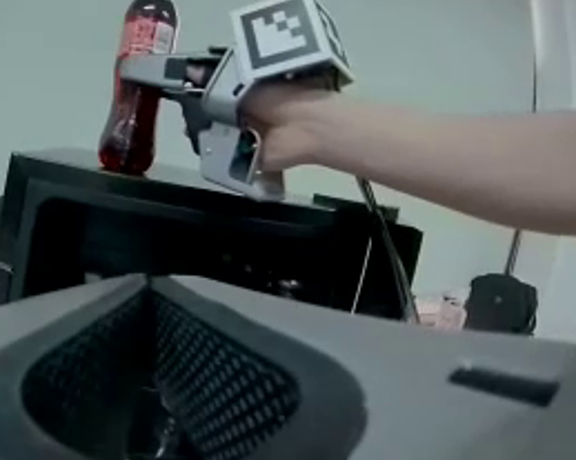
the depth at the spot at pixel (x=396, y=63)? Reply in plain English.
Looking through the camera, the spot at pixel (x=396, y=63) is about 134.0 centimeters away.

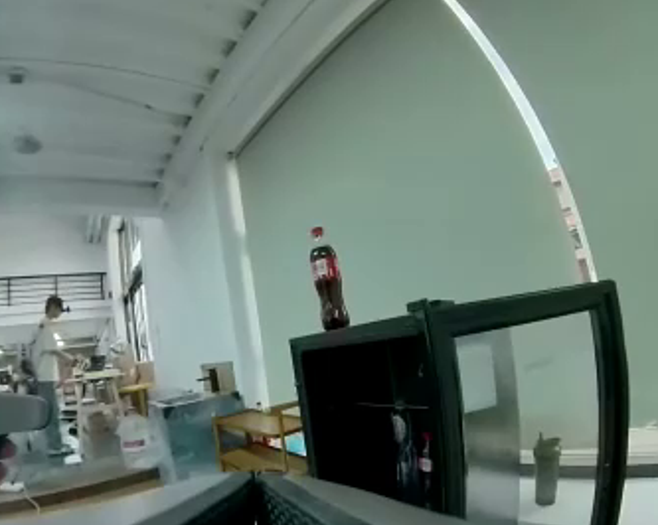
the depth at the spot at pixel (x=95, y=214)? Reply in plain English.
Looking through the camera, the spot at pixel (x=95, y=214) is about 249.4 centimeters away.

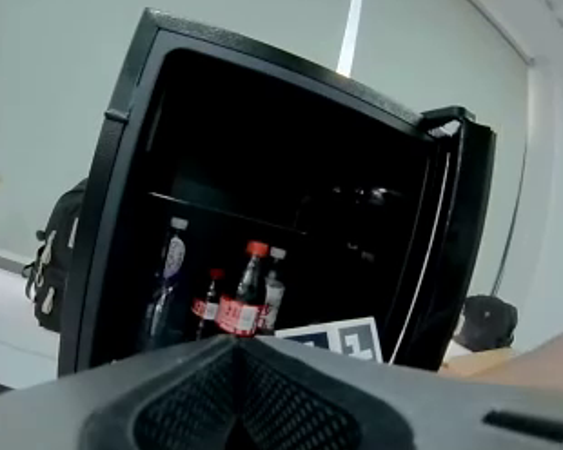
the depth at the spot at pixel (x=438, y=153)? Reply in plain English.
Looking through the camera, the spot at pixel (x=438, y=153) is about 31.5 centimeters away.

